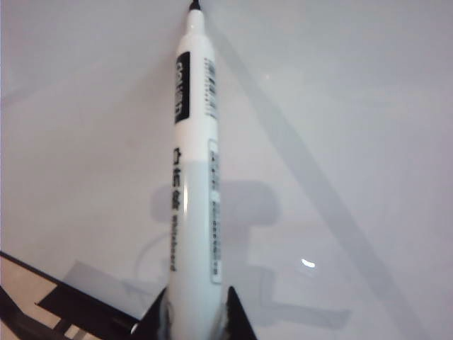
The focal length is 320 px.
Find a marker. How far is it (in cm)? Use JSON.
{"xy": [194, 293], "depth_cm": 8.8}
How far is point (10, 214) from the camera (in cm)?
36.0
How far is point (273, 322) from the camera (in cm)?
26.9
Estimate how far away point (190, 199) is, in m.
0.098
